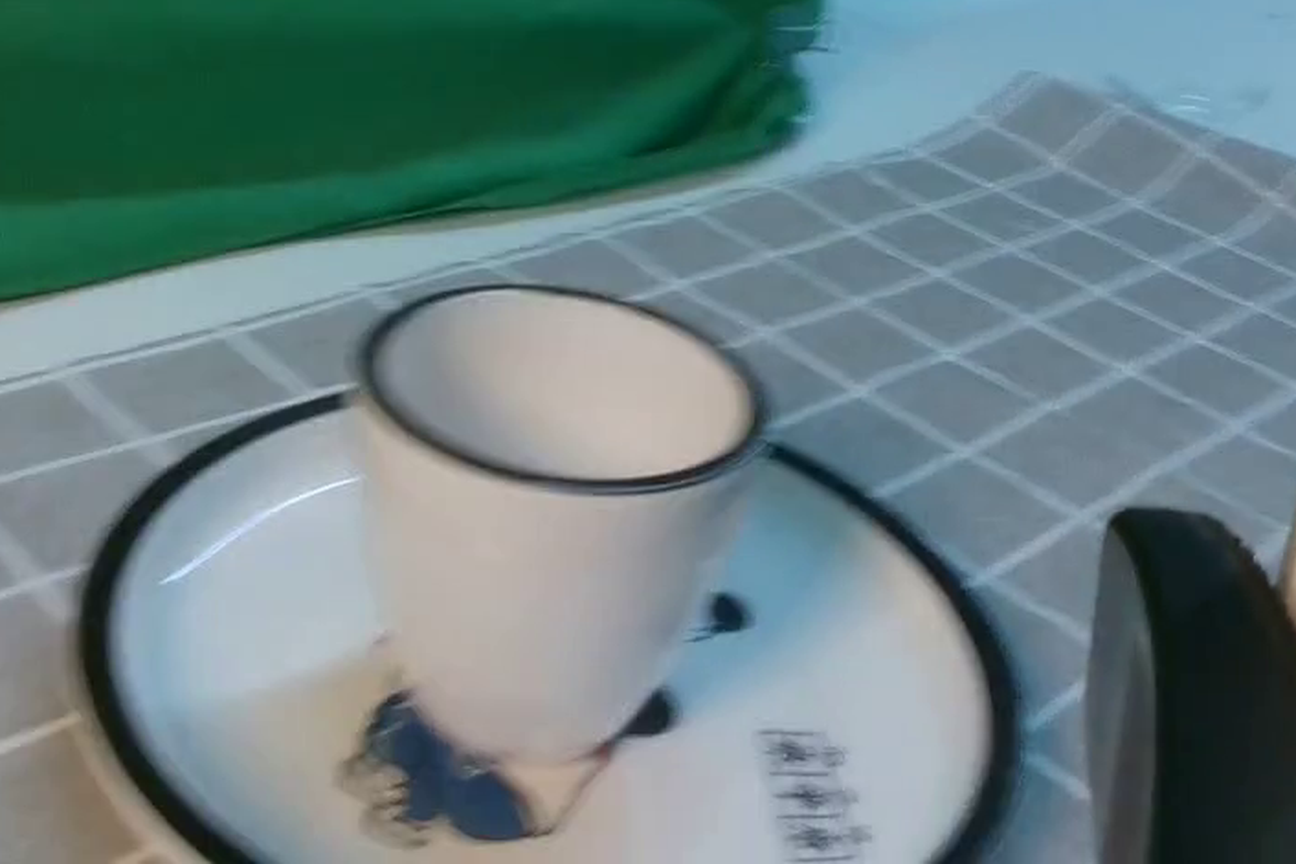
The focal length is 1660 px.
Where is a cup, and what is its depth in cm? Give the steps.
Position in the image: (566, 417)
Edge pixels: (560, 290), (560, 760)
Size in pixels = 760 − 290 = 470 px
Real size ≈ 9.1 cm
Depth = focal length × real size / size in pixels = 1660 × 9.1 / 470 = 32.1 cm
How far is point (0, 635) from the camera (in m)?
0.332
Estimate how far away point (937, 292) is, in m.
0.580
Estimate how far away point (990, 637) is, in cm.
36.1
